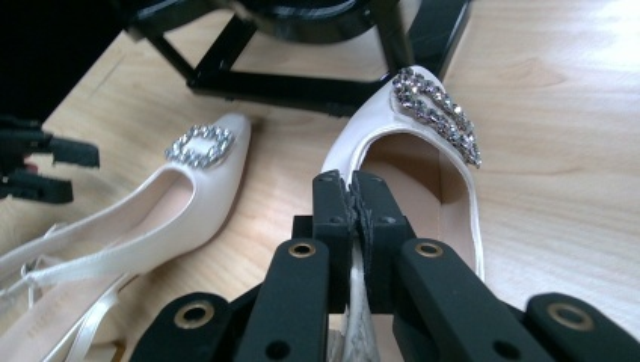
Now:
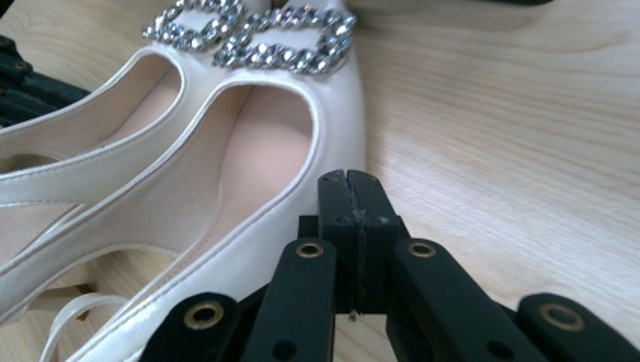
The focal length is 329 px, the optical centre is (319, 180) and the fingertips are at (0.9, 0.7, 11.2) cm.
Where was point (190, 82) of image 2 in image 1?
[200, 188]
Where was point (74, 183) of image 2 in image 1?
[128, 258]
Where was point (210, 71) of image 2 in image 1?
[213, 181]
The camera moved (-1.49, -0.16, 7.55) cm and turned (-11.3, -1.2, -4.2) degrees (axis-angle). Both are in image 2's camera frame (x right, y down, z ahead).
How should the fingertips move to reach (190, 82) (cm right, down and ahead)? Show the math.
Match in image 1: (200, 188)
Lens distortion: small
Without the rotation = (200, 188) rotated by (11.3, 1.2, 4.2) degrees = (208, 114)
Disparity in y = 114 − 82 = 32 px
Pixels from centre = 114 − 180 = -66 px
Depth = (focal length × move down − pixels from centre × move ahead) / disparity = (329 × (-0.16) − (-66) × 7.55) / 32 = (-52.64 − (-498.3)) / 32 = 445.66 / 32 = 13.9 cm
Right of the camera = (x − centre x) × depth / focal length = (190 − 319) × 13.9 / 329 = -5.5 cm
Down from the camera = (y − centre y) × depth / focal length = (82 − 180) × 13.9 / 329 = -4.1 cm
From the fingertips = (right, down, depth) − fingertips = (-5.5, -4.1, 13.9) − (0.9, 0.7, 11.2) = (-6.4, -4.8, 2.7) cm
Would the fingertips close on that exact spot? no
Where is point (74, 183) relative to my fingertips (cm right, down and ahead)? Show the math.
Match in image 1: (128, 258)
Lens distortion: small
Without the rotation = (128, 258) rotated by (11.3, 1.2, 4.2) degrees = (139, 178)
Disparity in x = 139 − 74 = 65 px
Pixels from centre = 139 − 319 = -180 px
Depth = (focal length × move right − pixels from centre × move ahead) / disparity = (329 × (-1.49) − (-180) × 7.55) / 65 = (-490.21 − (-1359)) / 65 = 868.79 / 65 = 13.4 cm
Right of the camera = (x − centre x) × depth / focal length = (74 − 319) × 13.4 / 329 = -10.0 cm
Down from the camera = (y − centre y) × depth / focal length = (183 − 180) × 13.4 / 329 = 0.1 cm
From the fingertips = (right, down, depth) − fingertips = (-10.0, 0.1, 13.4) − (0.9, 0.7, 11.2) = (-10.9, -0.6, 2.2) cm
Would the fingertips close on that exact spot? no
